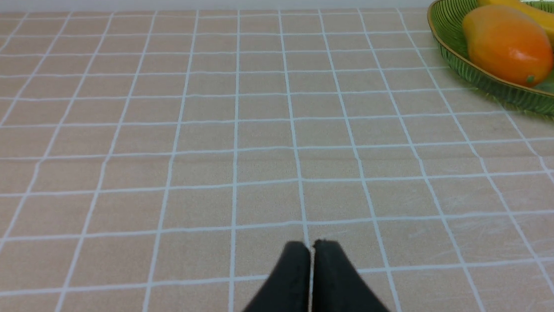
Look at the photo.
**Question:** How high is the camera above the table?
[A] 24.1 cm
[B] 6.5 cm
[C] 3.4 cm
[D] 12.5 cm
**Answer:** [A]

